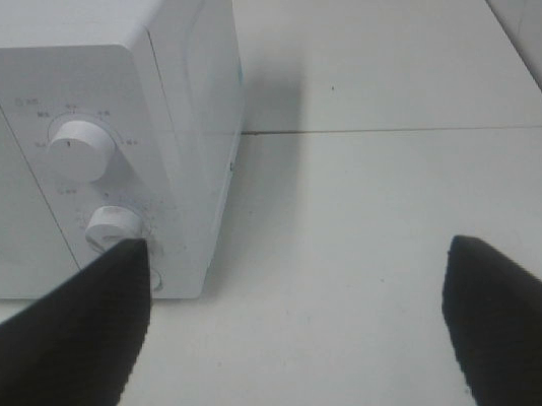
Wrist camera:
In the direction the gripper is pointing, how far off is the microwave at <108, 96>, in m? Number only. 0.200
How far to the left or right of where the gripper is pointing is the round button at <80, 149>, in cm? left: 12.9
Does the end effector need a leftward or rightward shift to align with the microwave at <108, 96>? left
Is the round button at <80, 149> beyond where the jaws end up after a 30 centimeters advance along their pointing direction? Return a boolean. False
